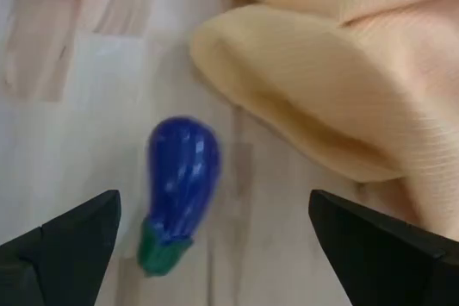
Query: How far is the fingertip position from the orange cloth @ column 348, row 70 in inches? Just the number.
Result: 3.0
